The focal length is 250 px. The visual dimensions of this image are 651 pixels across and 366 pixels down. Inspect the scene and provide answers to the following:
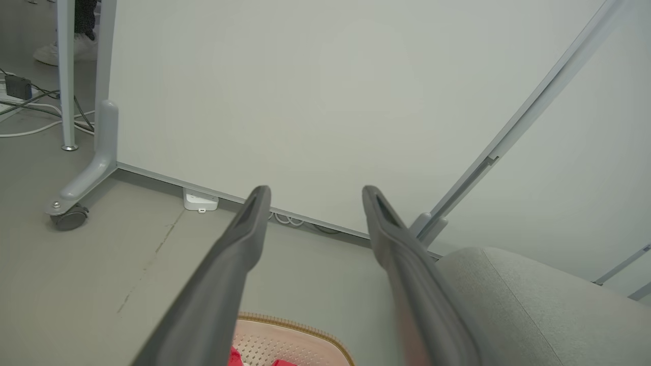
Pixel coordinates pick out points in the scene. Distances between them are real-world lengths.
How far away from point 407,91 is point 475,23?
20.1 centimetres

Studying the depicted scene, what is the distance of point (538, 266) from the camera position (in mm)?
595

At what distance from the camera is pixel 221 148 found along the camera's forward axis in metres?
0.66

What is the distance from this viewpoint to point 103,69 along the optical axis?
537 mm

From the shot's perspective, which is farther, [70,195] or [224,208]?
[224,208]

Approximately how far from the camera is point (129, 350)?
0.42 m

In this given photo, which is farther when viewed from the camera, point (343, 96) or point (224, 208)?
point (224, 208)

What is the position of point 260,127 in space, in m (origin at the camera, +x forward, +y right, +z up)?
(0.638, -0.160, 0.119)

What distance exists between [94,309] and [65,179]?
15.59 inches

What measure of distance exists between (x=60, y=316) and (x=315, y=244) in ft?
2.01

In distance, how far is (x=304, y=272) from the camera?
0.73 m

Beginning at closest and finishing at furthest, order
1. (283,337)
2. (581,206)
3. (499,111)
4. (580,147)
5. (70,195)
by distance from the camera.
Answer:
(283,337), (70,195), (499,111), (580,147), (581,206)

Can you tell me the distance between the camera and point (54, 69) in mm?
1002

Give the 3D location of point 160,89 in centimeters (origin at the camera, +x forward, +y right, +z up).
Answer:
(56.9, -37.2, 19.6)

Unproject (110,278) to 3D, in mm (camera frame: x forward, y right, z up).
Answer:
(499, -437, -215)

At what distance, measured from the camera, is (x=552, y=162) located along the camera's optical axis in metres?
0.78

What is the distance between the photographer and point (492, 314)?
0.48m

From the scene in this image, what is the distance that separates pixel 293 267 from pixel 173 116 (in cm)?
51.1

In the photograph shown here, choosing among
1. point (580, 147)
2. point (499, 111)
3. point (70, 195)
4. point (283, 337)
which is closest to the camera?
point (283, 337)

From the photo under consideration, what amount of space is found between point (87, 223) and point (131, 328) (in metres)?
0.28

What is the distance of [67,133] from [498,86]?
1.20m

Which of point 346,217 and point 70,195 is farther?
point 346,217

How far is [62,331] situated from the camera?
399mm
